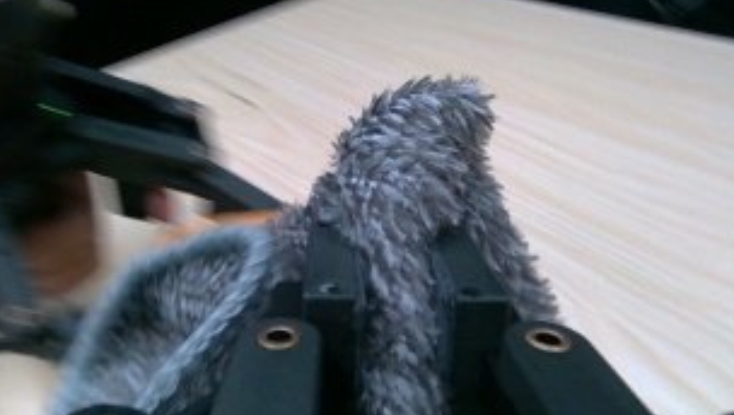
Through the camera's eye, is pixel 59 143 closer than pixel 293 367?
No

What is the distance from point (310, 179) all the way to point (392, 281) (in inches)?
10.83

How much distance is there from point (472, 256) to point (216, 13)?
79.4 centimetres

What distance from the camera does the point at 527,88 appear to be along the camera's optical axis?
17.02 inches

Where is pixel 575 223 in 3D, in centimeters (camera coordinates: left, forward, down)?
(-11.6, 30.2, 0.9)

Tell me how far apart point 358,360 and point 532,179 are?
28.1cm

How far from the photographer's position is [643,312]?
0.250 meters

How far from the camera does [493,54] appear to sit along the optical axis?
48.7 centimetres

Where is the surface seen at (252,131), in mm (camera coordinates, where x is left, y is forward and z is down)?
(91, 412, -60)

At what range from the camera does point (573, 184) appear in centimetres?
32.9

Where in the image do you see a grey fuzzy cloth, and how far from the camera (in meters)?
(411,155), 0.094 meters

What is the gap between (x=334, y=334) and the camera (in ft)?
0.239

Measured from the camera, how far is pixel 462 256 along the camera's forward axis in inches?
3.31

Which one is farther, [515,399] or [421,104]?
[421,104]

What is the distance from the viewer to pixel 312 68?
49.6cm

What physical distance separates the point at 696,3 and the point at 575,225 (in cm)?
178.5

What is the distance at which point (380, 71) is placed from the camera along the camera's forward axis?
48.0 centimetres
